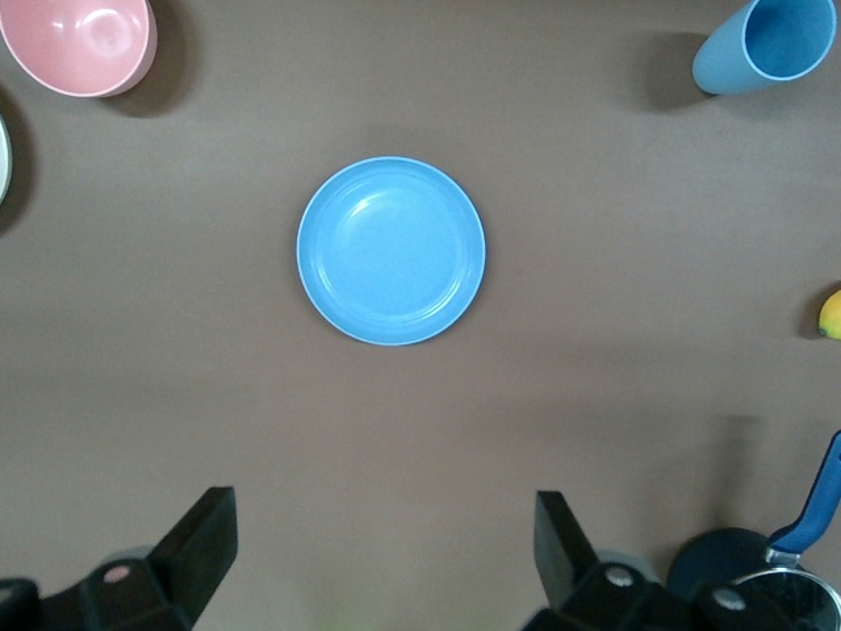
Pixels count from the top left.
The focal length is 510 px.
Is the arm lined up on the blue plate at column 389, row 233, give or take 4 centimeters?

no

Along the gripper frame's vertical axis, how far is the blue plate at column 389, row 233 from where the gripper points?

10.5 centimeters up

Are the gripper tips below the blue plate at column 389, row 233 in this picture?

yes

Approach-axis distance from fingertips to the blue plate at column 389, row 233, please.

40.0 centimeters

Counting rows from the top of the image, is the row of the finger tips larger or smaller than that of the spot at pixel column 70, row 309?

larger

